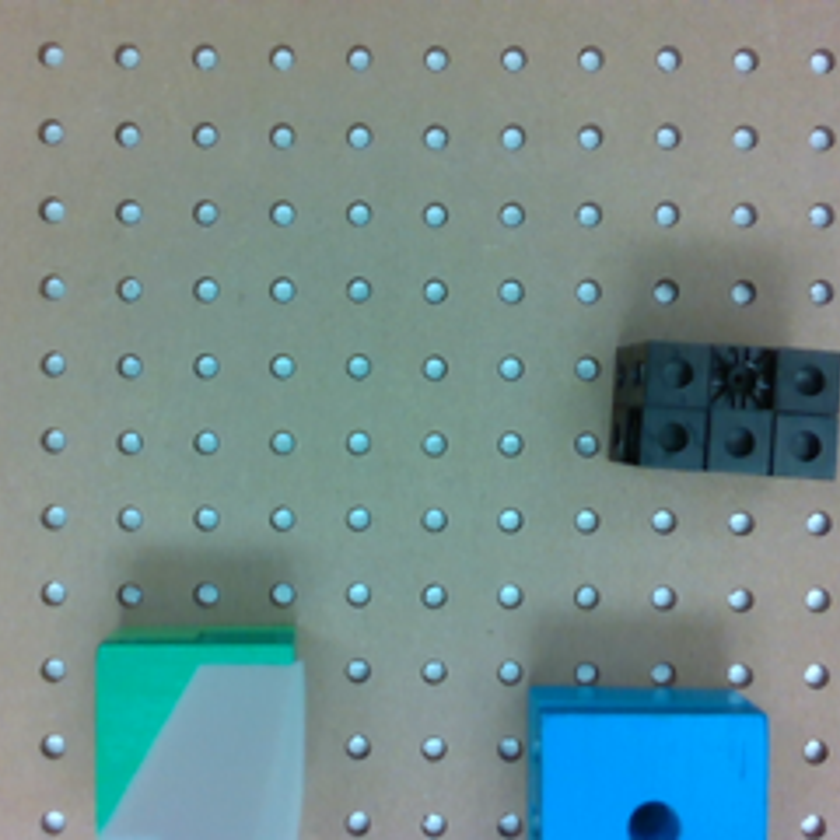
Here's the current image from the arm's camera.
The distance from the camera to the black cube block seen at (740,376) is 32.4 centimeters.
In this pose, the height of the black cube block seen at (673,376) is 3.8 centimeters.
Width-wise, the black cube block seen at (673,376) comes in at 1.8 centimeters.
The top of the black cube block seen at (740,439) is 3.9 centimeters above the work surface.
